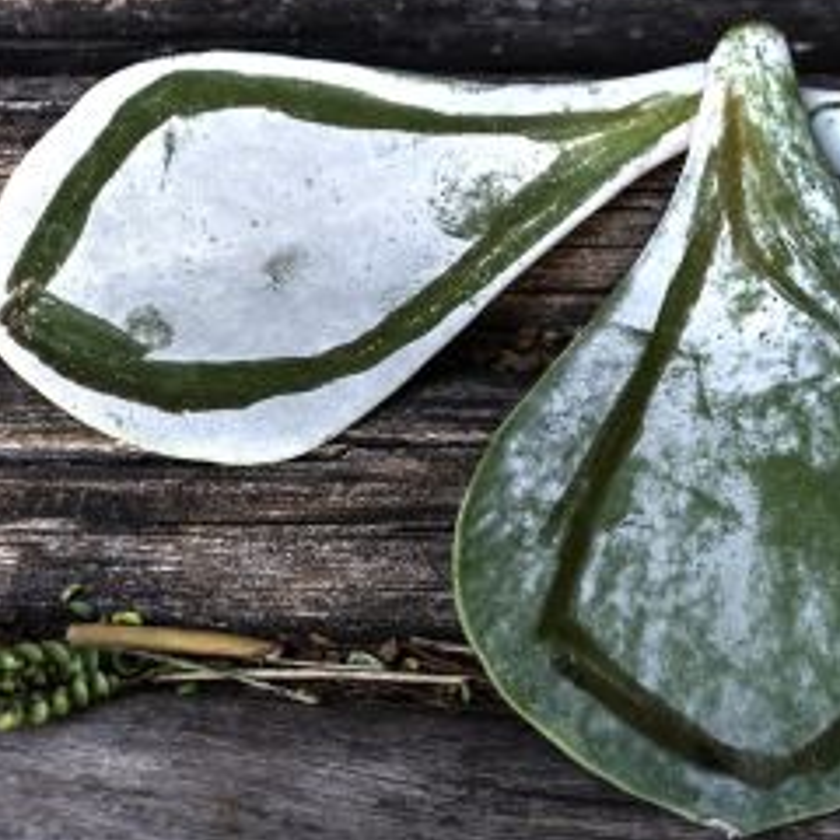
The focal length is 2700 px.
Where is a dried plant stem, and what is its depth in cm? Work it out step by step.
Pixel: (313, 677)
Endpoints: (155, 677), (470, 680)
Apparent size = √((470 − 155)² + (680 − 677)²) = 315 px
True size ≈ 3.9 cm
Depth = focal length × true size / apparent size = 2700 × 3.9 / 315 = 33.4 cm
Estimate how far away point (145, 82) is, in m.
0.359
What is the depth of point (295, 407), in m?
0.344
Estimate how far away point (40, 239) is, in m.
0.349
